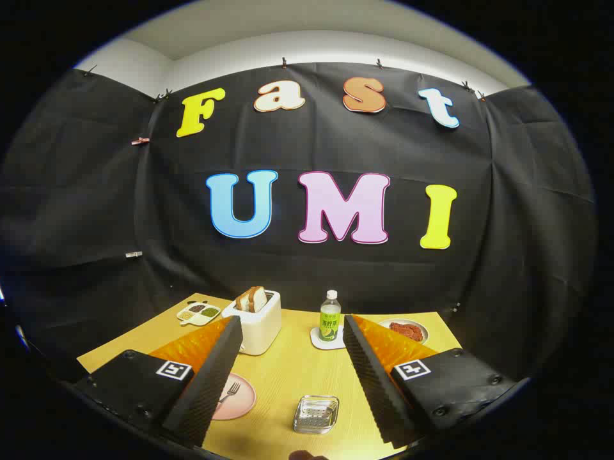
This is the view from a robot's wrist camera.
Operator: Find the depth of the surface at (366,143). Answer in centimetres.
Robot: That's 73.8 cm.
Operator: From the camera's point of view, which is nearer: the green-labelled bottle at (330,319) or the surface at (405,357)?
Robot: the surface at (405,357)
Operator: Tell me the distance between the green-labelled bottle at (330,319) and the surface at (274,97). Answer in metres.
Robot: I get 1.021 m.
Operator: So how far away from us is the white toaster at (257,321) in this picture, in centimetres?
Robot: Maybe 48.5 cm.
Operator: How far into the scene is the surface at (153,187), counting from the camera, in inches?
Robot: Somewhere near 35.0 in.
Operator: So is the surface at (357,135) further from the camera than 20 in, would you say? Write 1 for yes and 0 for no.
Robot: 1
